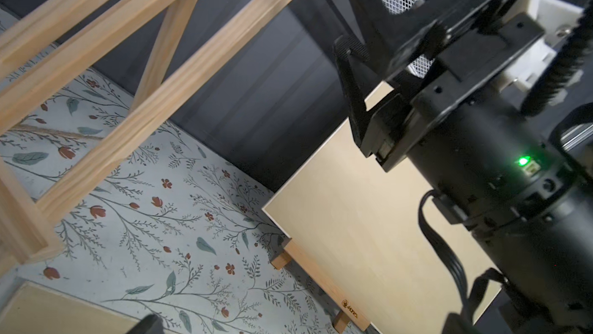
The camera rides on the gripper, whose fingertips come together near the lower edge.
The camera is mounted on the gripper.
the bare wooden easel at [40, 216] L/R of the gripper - Left
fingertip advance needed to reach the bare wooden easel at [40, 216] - 0.078 meters
